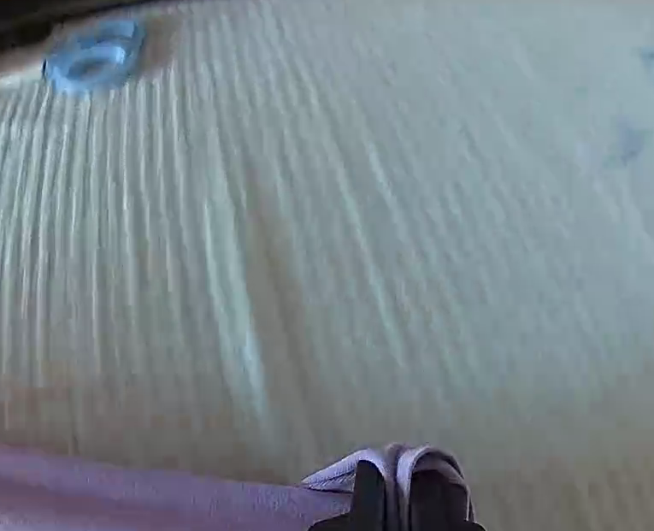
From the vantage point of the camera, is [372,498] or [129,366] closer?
[372,498]

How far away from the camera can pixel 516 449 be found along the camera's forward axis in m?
0.16

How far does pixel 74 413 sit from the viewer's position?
17.1cm

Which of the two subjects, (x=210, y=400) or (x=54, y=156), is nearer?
(x=210, y=400)

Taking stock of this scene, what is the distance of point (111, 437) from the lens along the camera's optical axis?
0.17 meters

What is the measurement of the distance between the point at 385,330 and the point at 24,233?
0.17 m

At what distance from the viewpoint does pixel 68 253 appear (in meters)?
0.21

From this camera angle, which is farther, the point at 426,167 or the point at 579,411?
the point at 426,167

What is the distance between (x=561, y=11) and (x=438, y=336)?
11.01 inches

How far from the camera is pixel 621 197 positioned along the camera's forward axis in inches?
8.81

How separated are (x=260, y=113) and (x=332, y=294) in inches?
4.22

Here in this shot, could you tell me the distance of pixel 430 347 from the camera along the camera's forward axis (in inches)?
7.23

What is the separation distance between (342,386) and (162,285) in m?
0.08

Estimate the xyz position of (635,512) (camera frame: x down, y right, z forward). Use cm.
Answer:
(8.6, 10.9, 14.7)

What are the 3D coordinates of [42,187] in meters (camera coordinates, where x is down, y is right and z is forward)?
(-0.042, -0.140, 0.230)

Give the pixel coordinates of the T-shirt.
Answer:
(12, 528)

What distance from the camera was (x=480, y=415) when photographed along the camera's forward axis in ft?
0.56

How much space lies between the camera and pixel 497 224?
8.41 inches
